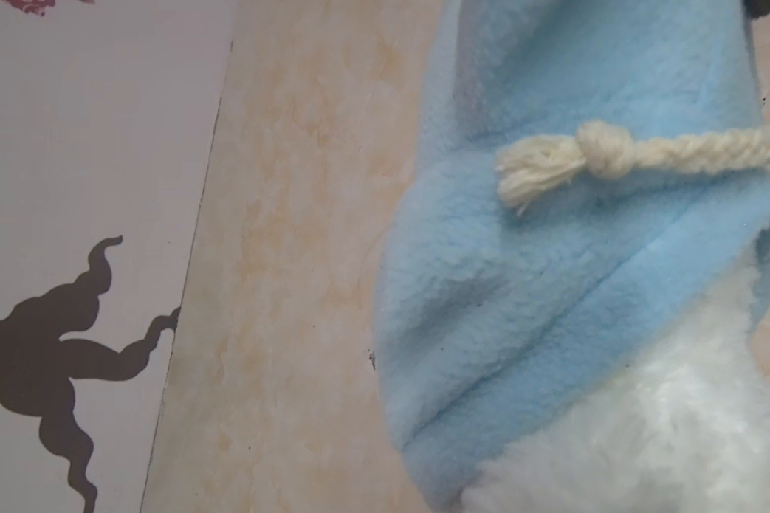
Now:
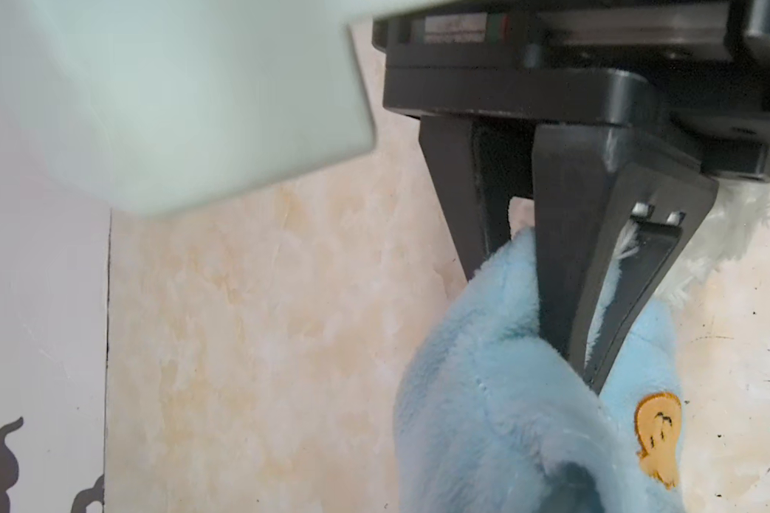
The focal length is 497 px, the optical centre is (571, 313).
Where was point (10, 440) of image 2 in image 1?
[109, 252]
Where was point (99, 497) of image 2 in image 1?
[172, 326]
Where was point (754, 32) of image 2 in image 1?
moved
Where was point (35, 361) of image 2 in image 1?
[141, 189]
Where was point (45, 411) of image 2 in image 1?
[140, 236]
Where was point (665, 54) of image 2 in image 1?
moved
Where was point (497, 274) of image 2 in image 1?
moved
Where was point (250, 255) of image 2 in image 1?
[343, 103]
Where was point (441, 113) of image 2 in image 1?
moved
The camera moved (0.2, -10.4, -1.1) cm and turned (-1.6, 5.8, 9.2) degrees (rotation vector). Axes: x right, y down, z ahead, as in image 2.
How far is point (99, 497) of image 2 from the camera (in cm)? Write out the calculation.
In image 1: (172, 326)
Lens distortion: small, but non-square pixels can throw off triangulation
Depth ≈ 50.2 cm
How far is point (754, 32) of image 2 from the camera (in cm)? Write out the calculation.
In image 1: it moved, so can't triangulate
Depth ≈ 8.0 cm
